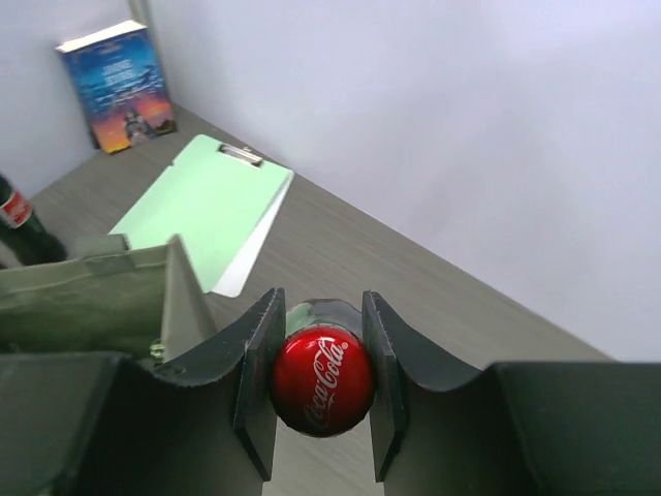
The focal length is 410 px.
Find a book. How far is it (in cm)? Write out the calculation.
Location: (114, 67)
Edges: (99, 31), (141, 142)
Apparent span = sqrt((141 - 99)^2 + (142 - 31)^2) = 119 px
Actual span ≈ 21.0 cm
Depth = focal length * actual span / apparent span = 410 * 21.0 / 119 = 72.4 cm
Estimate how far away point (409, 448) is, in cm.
7.2
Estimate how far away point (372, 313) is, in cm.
11.7
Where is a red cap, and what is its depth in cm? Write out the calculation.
Location: (322, 379)
Edges: (323, 326), (323, 436)
Apparent span = 436 - 326 = 110 px
Actual span ≈ 2.7 cm
Depth = focal length * actual span / apparent span = 410 * 2.7 / 110 = 10.1 cm
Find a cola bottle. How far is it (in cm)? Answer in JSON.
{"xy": [35, 247], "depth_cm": 61.0}
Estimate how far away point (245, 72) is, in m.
0.723
